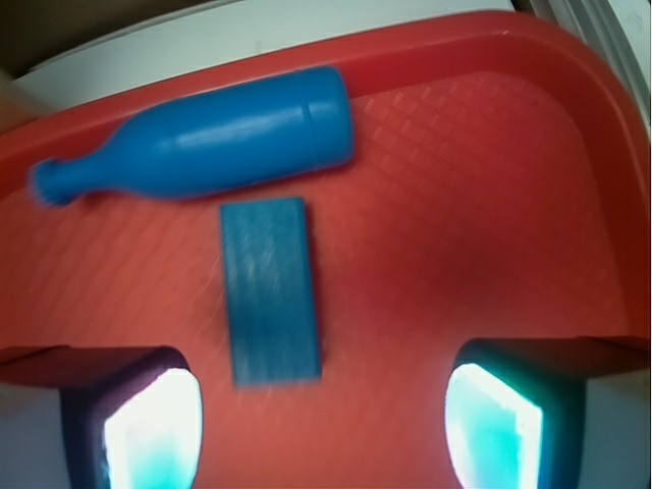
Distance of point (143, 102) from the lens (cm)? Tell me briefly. The distance from the camera to point (143, 102) is 11.4 centimeters.
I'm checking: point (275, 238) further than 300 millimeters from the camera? no
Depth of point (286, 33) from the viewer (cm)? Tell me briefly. The distance from the camera to point (286, 33) is 13.6 centimeters.
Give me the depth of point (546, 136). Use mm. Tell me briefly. Point (546, 136) is at a depth of 128 millimeters.
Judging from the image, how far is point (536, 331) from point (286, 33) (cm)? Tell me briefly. A string stretched from point (536, 331) to point (286, 33) would measure 15.6 centimeters.
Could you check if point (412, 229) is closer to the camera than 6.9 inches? yes
